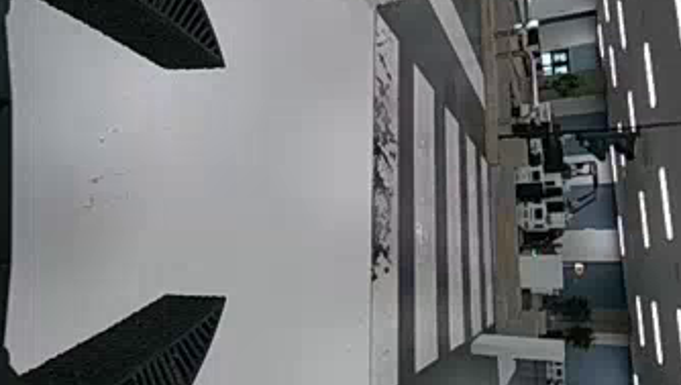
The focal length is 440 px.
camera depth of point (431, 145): 143.2 in
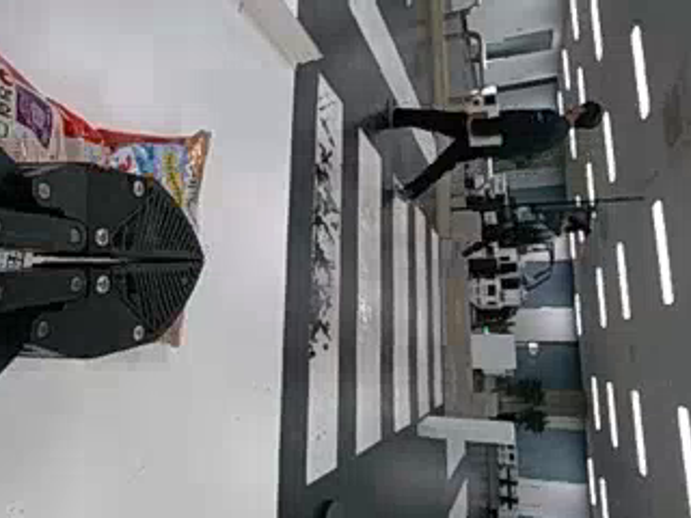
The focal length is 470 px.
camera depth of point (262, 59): 23.5 in
